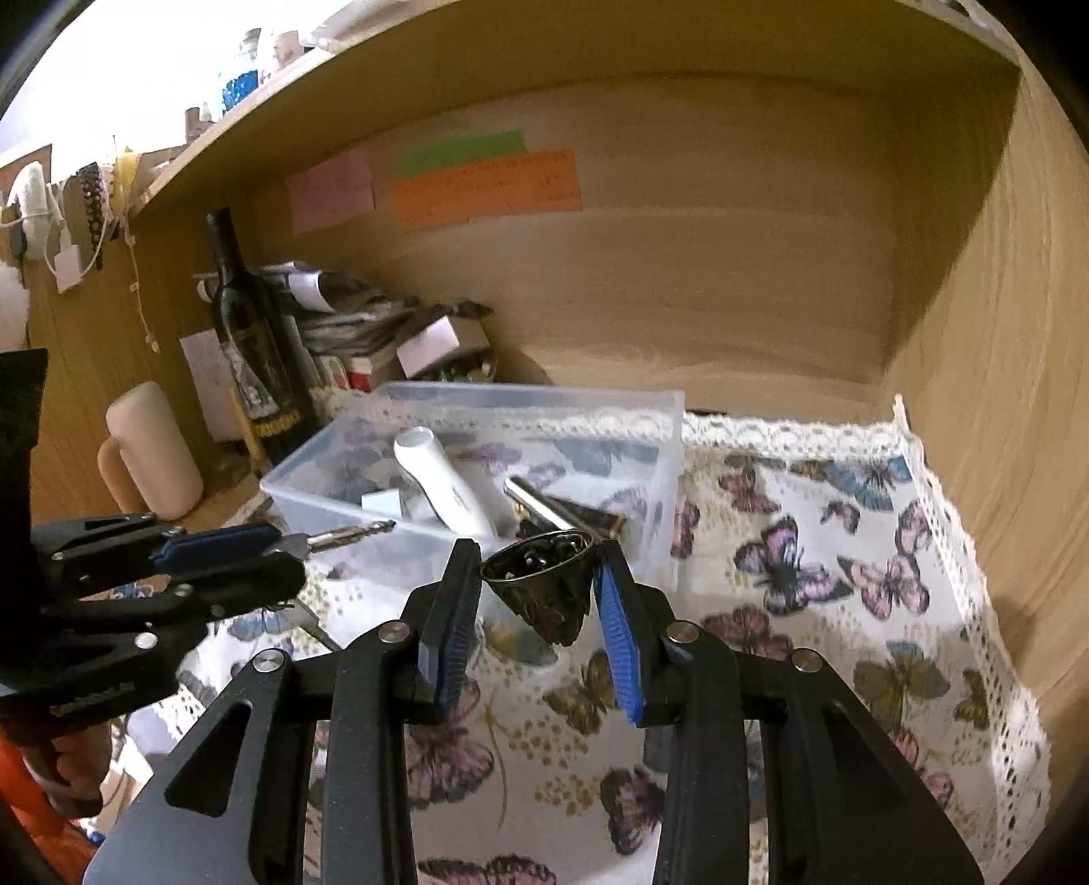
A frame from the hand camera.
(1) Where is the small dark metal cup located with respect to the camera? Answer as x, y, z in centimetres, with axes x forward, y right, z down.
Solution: (10.5, 0.2, 3.2)
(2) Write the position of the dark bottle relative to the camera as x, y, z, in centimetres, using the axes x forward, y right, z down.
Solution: (36.9, -26.0, -4.8)
